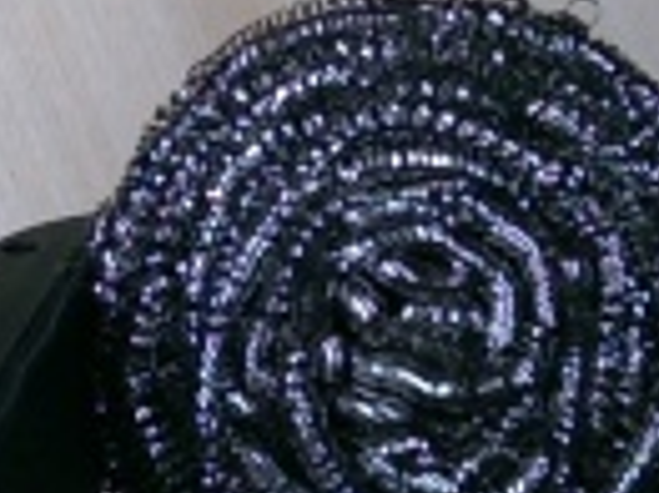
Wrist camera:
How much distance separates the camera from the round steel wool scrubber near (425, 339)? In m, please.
0.070 meters
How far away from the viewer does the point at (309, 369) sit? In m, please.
0.071 meters
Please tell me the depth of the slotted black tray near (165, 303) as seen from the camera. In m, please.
can't see any slotted black tray
